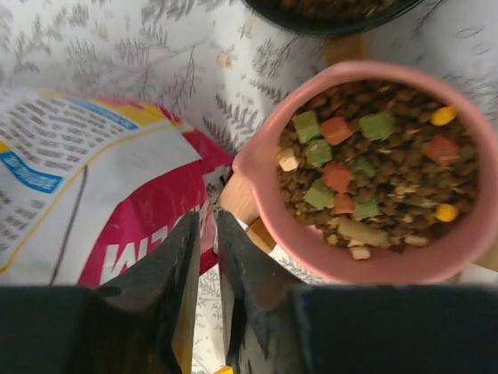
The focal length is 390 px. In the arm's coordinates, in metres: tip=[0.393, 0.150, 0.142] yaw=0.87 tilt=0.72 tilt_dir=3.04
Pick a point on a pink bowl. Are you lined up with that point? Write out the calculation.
Pink bowl: pixel (399, 266)
Spot straight below the gripper: (282, 157)
Error right in the image: about 0.073 m
Error up in the image: about -0.055 m
Image right, in the arm's axes = (cos(yaw), sin(yaw)) = (cos(0.87), sin(0.87)) = (0.645, 0.764)
Image up, in the arm's axes = (-sin(yaw), cos(yaw)) = (-0.764, 0.645)
Move = error right * image right + error up * image up = 0.073 * (0.645, 0.764) + (-0.055) * (-0.764, 0.645) = (0.089, 0.020) m
Goal = tip + move = (0.393, 0.150) + (0.089, 0.020) = (0.482, 0.170) m
Length of the move = sqrt(0.089^2 + 0.020^2) = 0.091 m
Lined up (within 0.02 m)? 0.091 >= 0.02, so no
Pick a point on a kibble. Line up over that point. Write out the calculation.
Kibble: pixel (373, 169)
Spot straight below the gripper: (282, 157)
Error right in the image: about 0.052 m
Error up in the image: about 0.000 m
Image right, in the arm's axes = (cos(yaw), sin(yaw)) = (cos(0.87), sin(0.87)) = (0.645, 0.764)
Image up, in the arm's axes = (-sin(yaw), cos(yaw)) = (-0.764, 0.645)
Move = error right * image right + error up * image up = 0.052 * (0.645, 0.764) + 0.000 * (-0.764, 0.645) = (0.034, 0.040) m
Goal = tip + move = (0.393, 0.150) + (0.034, 0.040) = (0.427, 0.190) m
Length of the move = sqrt(0.034^2 + 0.040^2) = 0.052 m
Lined up to begin with (within 0.02 m)? 0.052 >= 0.02, so no
